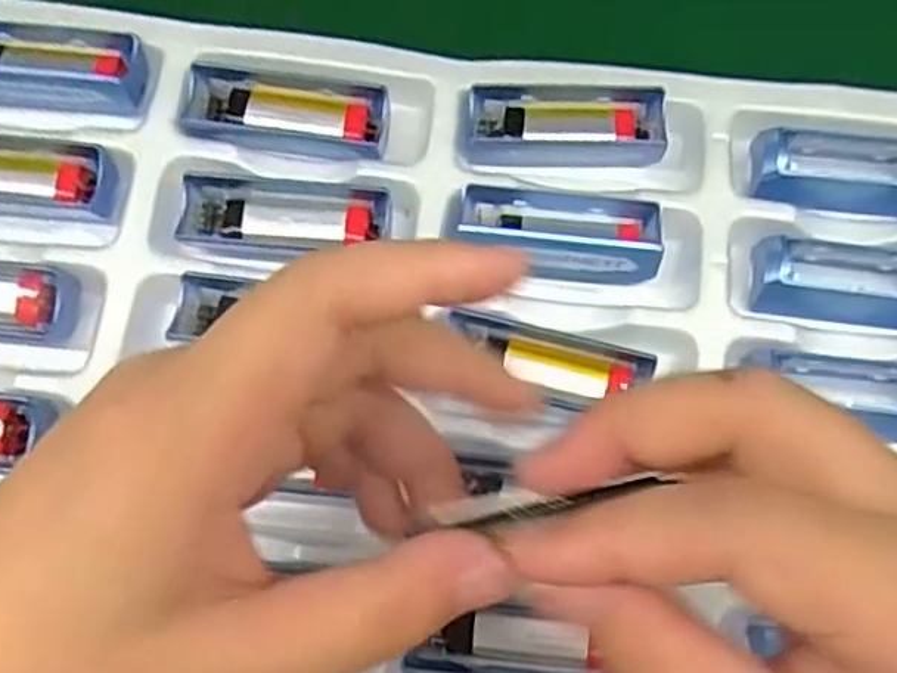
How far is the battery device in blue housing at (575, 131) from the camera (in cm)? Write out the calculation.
Endpoints: (461, 126), (665, 129)
Real size: about 8.4 cm
Apparent size = sqrt((665 - 461)^2 + (129 - 126)^2) = 204 px
Focal length: about 880 px
Distance = focal length * real size / apparent size = 880 * 8.4 / 204 = 36.2 cm
